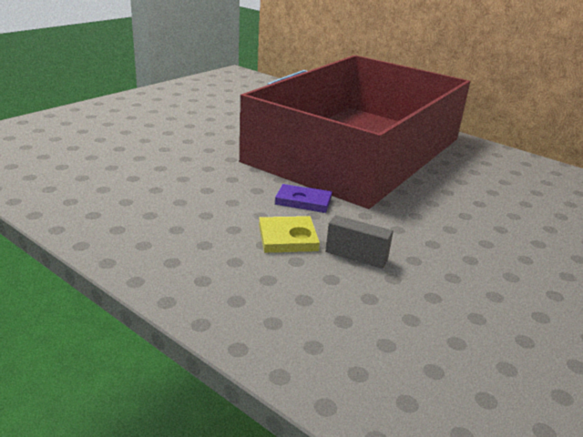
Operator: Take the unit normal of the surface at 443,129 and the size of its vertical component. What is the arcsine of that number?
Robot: 0 degrees
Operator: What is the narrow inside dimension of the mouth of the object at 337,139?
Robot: 21.0 cm
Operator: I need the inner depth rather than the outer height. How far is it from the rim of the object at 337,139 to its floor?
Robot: 9.9 cm
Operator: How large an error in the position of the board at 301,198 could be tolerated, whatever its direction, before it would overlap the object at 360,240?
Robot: 7.2 cm
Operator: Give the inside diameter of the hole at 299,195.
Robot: 1.8 cm
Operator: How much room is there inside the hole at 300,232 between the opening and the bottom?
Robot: 1.0 cm
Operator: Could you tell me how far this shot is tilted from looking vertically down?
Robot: 60 degrees
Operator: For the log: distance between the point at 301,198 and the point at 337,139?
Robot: 9.0 cm
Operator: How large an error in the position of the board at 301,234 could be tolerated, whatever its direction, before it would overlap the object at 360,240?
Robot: 0.7 cm
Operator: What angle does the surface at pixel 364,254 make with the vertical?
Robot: 0 degrees
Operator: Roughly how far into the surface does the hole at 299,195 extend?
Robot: 0.4 cm
